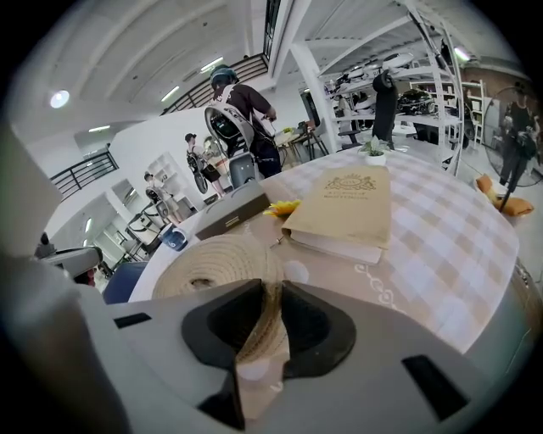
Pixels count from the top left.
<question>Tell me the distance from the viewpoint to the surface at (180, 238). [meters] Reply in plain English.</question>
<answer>0.400m from the camera.</answer>
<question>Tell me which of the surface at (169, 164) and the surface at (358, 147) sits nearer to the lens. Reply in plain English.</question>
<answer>Looks like the surface at (358, 147).</answer>
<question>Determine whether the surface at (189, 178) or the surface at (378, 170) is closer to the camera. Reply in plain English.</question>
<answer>It looks like the surface at (378, 170) is nearer.</answer>
